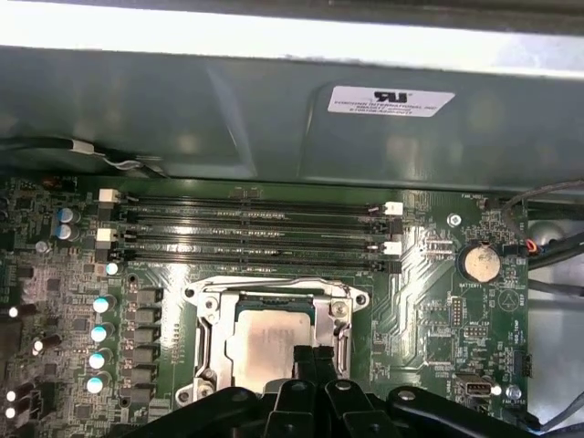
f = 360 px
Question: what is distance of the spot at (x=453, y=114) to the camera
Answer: 10.0 centimetres.

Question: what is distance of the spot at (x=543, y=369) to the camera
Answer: 21.4 centimetres.

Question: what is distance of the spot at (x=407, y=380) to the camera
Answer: 19.8 centimetres.

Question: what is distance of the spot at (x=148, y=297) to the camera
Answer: 19.0 centimetres.

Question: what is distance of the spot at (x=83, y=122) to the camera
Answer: 12.9 centimetres.

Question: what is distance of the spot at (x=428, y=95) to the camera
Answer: 8.9 centimetres.

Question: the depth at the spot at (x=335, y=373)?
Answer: 12.9 centimetres.

